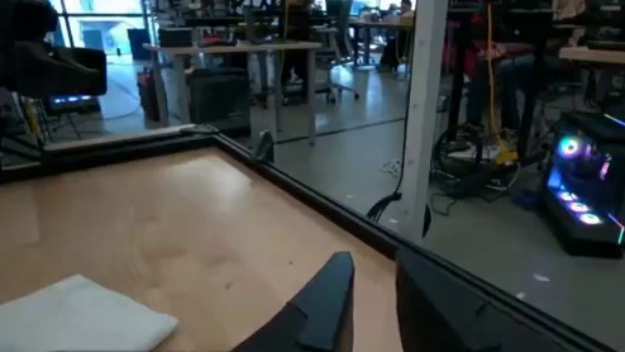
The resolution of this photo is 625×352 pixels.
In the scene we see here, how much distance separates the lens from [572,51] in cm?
197.2

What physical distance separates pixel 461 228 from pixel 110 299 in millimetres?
1910

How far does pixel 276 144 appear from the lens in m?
3.236

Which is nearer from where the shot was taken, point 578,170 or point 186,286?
point 186,286

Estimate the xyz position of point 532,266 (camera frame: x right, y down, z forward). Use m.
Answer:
(0.966, 0.397, 1.715)

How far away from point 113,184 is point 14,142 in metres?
0.191

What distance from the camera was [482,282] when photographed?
365 mm

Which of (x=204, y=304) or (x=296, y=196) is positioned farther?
(x=296, y=196)

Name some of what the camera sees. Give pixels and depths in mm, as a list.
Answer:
- white shirt (51, 315): 353 mm

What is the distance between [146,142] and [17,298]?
1.524 feet

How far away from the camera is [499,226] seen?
205.0 cm

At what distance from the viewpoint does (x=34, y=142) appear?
2.316 ft

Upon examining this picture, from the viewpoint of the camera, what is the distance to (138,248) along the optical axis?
1.513 ft

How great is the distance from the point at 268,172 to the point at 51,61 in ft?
1.016

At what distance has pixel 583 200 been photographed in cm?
196.6

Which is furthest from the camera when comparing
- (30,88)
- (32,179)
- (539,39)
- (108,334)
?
(539,39)

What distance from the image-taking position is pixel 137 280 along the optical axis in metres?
0.407

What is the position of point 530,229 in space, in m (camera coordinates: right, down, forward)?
(1.118, 0.275, 2.006)
